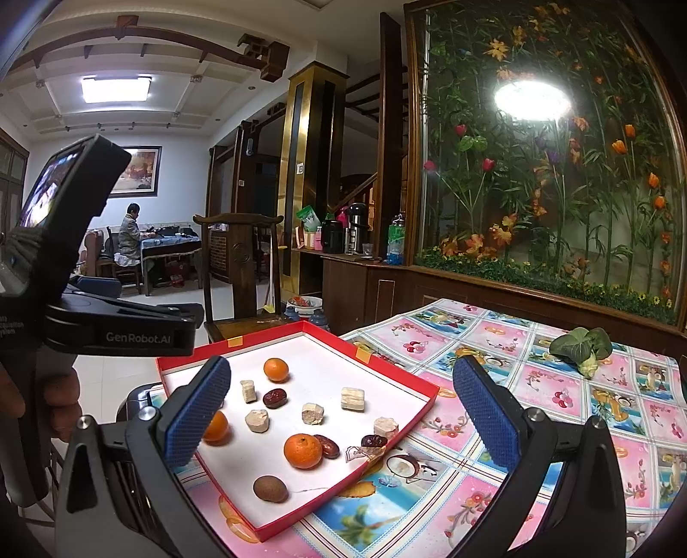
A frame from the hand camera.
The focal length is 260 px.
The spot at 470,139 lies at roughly 1.21 meters from the camera.
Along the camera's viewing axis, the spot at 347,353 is 0.39 meters out.
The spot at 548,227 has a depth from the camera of 1.00 meters.
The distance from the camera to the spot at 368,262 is 1.61 meters.
